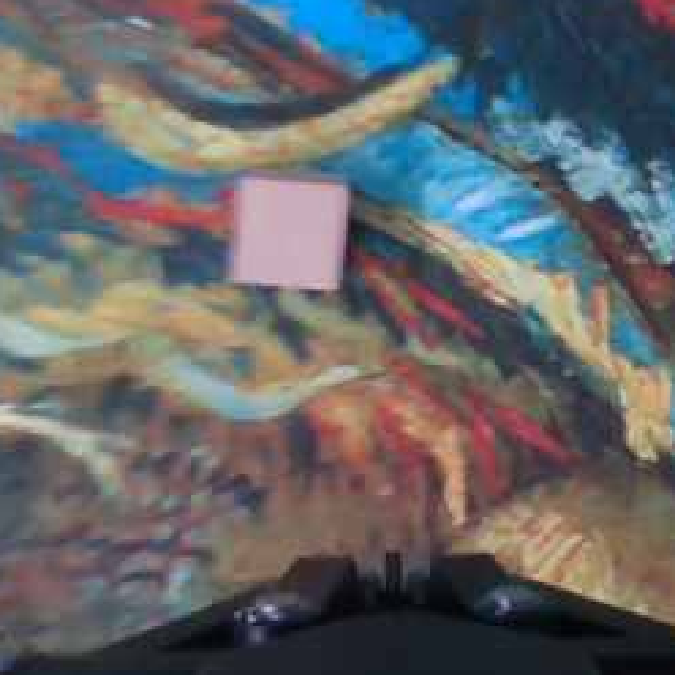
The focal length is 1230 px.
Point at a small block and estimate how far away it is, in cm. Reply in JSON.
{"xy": [289, 205], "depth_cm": 33.7}
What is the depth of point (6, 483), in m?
0.374
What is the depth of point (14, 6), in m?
0.354
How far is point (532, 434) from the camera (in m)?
0.378
